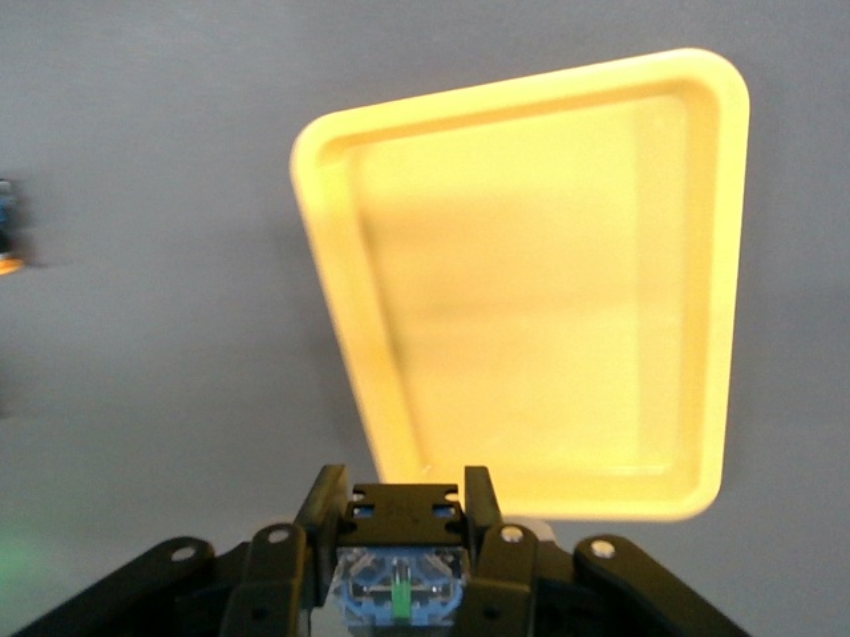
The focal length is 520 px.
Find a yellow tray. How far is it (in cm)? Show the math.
Position in the image: (523, 238)
Opposite edges: (341, 344), (735, 273)
Size in the image = sqrt((735 - 341)**2 + (344 - 273)**2) = 400 px
Real size ~ 26.2 cm
Depth = focal length * real size / size in the image = 520 * 26.2 / 400 = 34.1 cm
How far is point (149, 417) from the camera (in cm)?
50.2
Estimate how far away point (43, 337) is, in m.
0.482
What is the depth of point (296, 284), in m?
0.400
